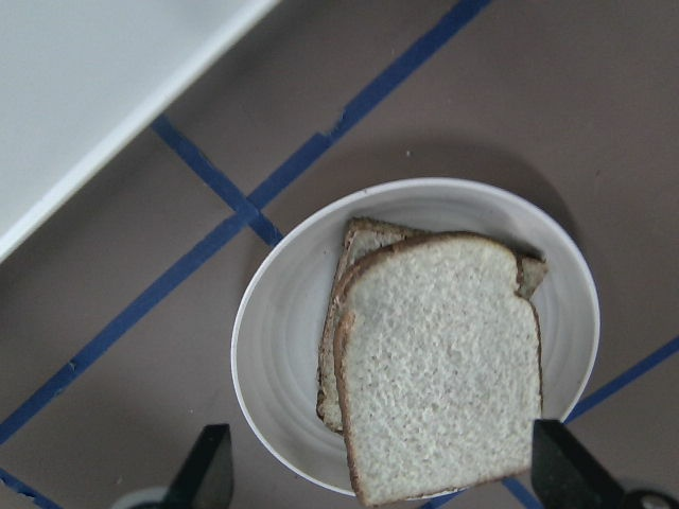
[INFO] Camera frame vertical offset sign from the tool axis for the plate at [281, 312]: up
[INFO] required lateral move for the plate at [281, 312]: left
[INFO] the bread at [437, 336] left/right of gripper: right
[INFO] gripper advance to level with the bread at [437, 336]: 0.08 meters
